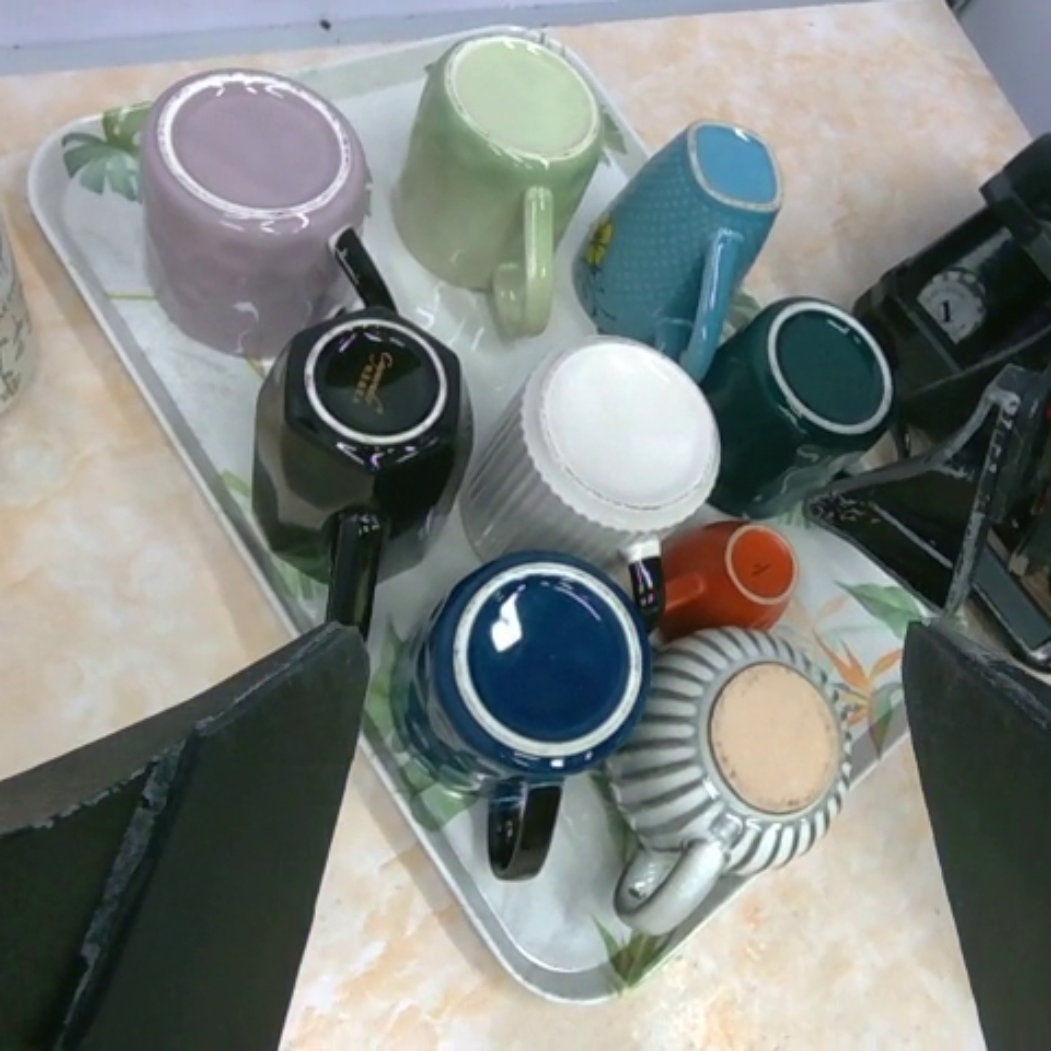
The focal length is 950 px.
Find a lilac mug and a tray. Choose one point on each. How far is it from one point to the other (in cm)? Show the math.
Lilac mug: pixel (250, 158), depth ~ 36.2 cm
Tray: pixel (555, 931), depth ~ 39.2 cm
Difference across the image ~ 33.1 cm
Depth difference = 39.2 - 36.2 = 3.0 cm
Straight-line distance = sqrt(difference across the image**2 + depth difference**2) = sqrt(33.1**2 + 3.0**2) = 33.2 cm
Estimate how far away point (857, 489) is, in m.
0.384
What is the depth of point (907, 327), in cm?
53.0
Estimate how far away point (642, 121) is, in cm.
57.9
